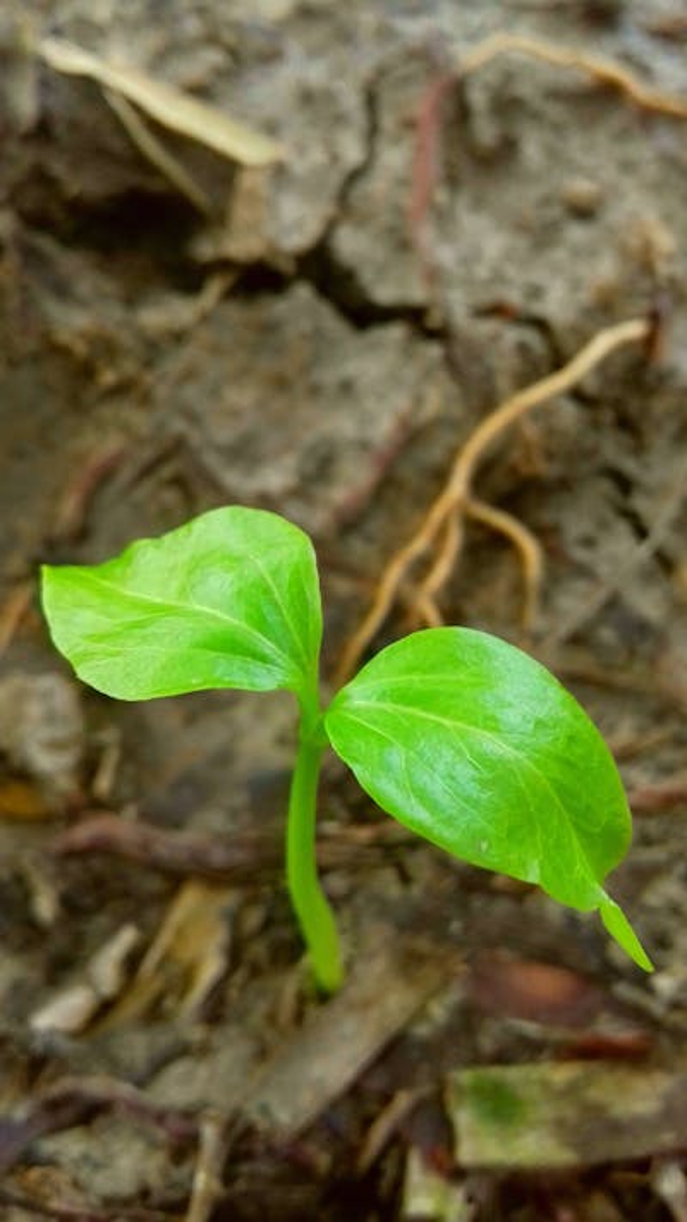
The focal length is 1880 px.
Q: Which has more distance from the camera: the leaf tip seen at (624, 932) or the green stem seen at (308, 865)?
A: green stem
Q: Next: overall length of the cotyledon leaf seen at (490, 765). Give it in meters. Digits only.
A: 0.032
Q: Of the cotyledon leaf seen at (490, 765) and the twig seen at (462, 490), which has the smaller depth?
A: cotyledon leaf
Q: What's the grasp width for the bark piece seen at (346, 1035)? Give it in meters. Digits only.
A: 0.007
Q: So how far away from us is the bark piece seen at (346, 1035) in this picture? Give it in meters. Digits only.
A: 0.178
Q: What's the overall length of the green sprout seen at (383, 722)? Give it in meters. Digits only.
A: 0.051
